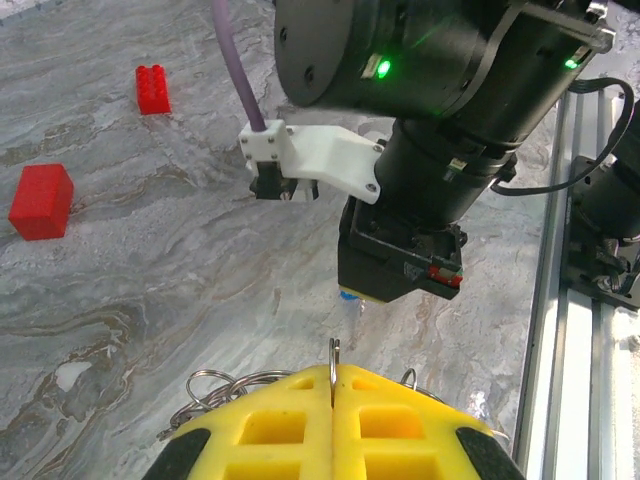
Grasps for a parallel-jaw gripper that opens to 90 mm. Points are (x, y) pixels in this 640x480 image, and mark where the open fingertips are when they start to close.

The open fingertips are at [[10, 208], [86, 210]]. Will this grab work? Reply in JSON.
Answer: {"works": true}

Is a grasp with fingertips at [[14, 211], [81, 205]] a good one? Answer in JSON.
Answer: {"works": true}

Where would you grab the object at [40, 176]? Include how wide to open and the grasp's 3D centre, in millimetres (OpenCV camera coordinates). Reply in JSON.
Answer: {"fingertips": [[3, 222], [87, 215]], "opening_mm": 63, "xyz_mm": [-234, -18, 326]}

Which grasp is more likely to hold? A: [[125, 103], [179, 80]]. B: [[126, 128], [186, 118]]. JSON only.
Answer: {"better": "A", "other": "misses"}

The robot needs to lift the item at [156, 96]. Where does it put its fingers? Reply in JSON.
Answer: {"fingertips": [[129, 95], [177, 92]]}

